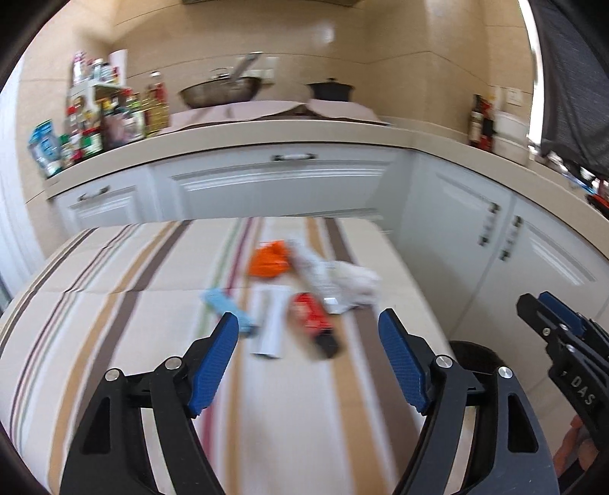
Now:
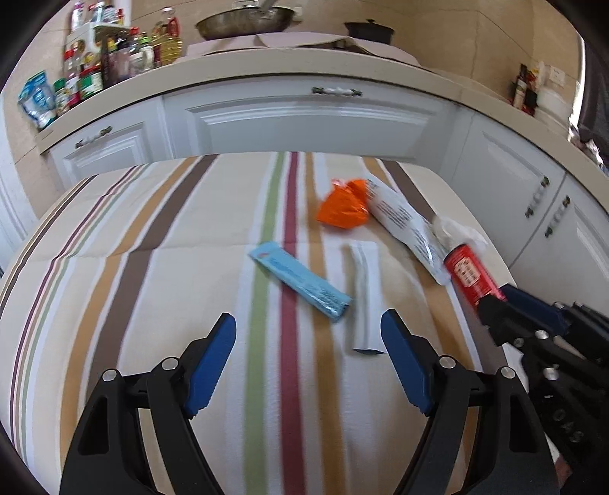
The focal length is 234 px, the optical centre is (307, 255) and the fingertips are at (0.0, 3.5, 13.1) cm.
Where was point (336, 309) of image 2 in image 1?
[246, 329]
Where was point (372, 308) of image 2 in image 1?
[269, 329]
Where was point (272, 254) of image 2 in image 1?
[215, 296]
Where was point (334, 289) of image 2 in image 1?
[249, 318]
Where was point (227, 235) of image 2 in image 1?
[190, 284]
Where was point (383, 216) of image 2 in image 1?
[298, 266]
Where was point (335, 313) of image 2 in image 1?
[244, 331]
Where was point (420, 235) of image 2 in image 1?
[321, 278]
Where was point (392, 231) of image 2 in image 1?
[304, 276]
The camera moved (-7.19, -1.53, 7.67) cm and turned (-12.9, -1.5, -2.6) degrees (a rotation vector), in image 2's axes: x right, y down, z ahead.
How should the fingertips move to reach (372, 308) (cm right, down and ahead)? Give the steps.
Same point in image 1: (269, 329)
Lens distortion: small
Without the rotation = (269, 329) rotated by (12.9, 1.5, 2.6) degrees = (275, 272)
Shift in x = 275 − 372 = -97 px
Pixels from centre = 275 − 307 = -32 px
Depth = (focal length × move right − pixels from centre × move ahead) / shift = (234 × (-7.19) − (-32) × 7.67) / (-97) = (-1682.46 − (-245.44)) / (-97) = -1437.02 / (-97) = 14.8 cm
Right of the camera ≈ 4.3 cm
Down from the camera ≈ 3.5 cm
From the fingertips = (right, down, depth) − fingertips = (4.3, 3.5, 14.8) − (0.0, 3.5, 13.1) = (4.3, 0.0, 1.7) cm
Between the fingers? no
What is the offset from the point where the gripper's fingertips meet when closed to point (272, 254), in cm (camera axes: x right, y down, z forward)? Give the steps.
Same point in image 1: (215, 296)
Lens distortion: too large to triangulate
Depth ≈ 17.5 cm
Right of the camera = (x − centre x) × depth / focal length = (272 − 307) × 17.5 / 234 = -2.6 cm
Down from the camera = (y − centre y) × depth / focal length = (254 − 255) × 17.5 / 234 = -0.1 cm
From the fingertips = (right, down, depth) − fingertips = (-2.6, -0.1, 17.5) − (0.0, 3.5, 13.1) = (-2.6, -3.6, 4.4) cm
Between the fingers? no
